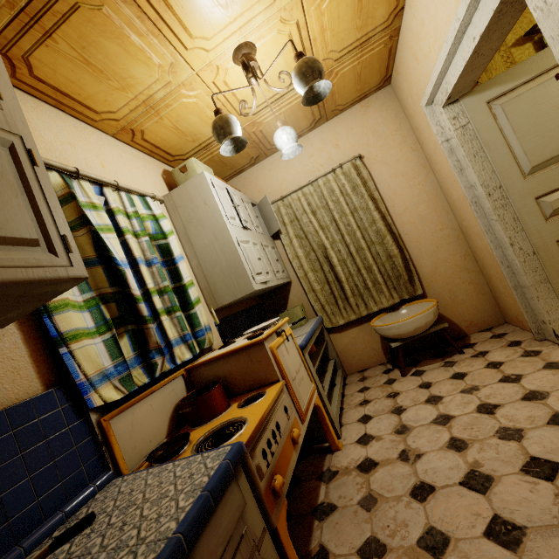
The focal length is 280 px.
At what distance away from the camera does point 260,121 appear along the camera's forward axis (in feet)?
9.30

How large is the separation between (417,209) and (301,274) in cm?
151

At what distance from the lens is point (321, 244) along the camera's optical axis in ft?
10.9

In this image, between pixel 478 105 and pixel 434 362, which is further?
pixel 434 362

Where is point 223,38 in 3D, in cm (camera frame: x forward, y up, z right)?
(184, 158, -37)

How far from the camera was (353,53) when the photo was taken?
2.46m

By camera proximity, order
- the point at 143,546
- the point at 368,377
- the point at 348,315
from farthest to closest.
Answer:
the point at 348,315 → the point at 368,377 → the point at 143,546

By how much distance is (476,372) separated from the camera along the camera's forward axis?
2314mm

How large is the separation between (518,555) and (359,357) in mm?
2399

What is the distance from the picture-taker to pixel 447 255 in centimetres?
311

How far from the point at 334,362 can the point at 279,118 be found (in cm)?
280

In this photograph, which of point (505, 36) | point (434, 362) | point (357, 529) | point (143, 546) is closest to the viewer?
point (143, 546)

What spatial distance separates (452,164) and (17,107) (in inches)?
114

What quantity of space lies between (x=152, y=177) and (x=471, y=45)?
2494mm

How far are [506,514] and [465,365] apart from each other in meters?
1.50

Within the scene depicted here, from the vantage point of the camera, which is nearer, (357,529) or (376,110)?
(357,529)

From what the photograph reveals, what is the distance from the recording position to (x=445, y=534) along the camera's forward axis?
3.97 ft

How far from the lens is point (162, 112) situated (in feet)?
7.22

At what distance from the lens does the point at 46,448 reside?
1031mm

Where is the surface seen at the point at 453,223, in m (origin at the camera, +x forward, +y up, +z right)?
(3.07, 0.62, 1.92)

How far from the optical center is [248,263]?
2.40 m

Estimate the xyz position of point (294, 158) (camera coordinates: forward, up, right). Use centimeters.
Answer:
(350, 151, 19)

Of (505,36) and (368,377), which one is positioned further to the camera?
(368,377)
